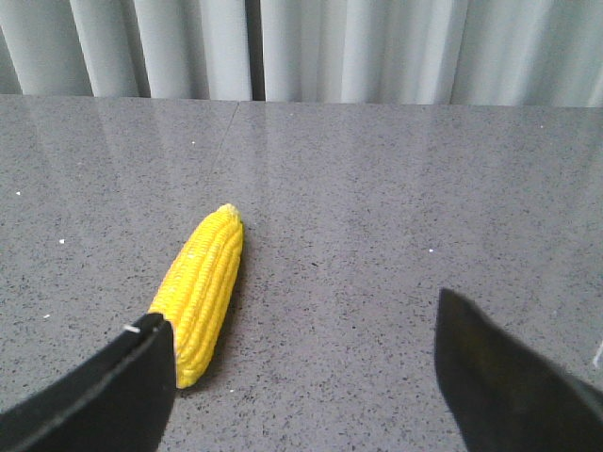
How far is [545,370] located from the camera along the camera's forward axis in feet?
0.27

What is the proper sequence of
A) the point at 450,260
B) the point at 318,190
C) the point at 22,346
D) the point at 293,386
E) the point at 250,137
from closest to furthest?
the point at 293,386 < the point at 22,346 < the point at 450,260 < the point at 318,190 < the point at 250,137

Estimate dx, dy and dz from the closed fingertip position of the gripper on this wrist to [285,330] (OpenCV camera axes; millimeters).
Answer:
(-12, 53, 228)

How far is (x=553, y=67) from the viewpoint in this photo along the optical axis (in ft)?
2.21

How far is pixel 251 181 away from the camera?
0.52m

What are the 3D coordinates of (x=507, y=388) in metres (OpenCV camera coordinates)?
(0.037, 0.030, 0.082)

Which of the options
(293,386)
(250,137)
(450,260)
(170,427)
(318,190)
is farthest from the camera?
(250,137)

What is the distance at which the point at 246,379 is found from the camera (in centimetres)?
31.1

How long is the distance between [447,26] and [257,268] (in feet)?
1.45

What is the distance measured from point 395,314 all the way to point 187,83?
0.51 metres

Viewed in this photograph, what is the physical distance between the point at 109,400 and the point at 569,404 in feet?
0.24

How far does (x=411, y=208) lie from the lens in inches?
18.60

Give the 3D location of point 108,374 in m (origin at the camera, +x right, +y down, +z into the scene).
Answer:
(-0.034, 0.029, 0.084)

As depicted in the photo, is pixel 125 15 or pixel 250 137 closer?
pixel 250 137

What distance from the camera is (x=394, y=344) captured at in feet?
1.10

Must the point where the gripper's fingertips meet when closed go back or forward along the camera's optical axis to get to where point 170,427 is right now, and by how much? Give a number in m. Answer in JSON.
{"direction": "forward", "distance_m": 0.167}

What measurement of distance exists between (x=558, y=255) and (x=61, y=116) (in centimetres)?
63.1

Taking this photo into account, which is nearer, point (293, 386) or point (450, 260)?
point (293, 386)

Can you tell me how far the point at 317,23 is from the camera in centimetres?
64.7

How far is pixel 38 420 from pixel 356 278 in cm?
33.2

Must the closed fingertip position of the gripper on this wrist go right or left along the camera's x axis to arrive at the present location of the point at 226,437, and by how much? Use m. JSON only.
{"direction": "left", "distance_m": 0.046}

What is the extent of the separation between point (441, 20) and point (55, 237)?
53.5cm

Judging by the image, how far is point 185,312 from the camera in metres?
0.30

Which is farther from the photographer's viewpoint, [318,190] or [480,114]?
[480,114]

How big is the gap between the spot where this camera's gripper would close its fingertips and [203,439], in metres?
0.20

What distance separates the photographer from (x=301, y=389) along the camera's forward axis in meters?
0.30

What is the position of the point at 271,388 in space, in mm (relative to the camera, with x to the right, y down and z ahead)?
(-17, 114, 305)
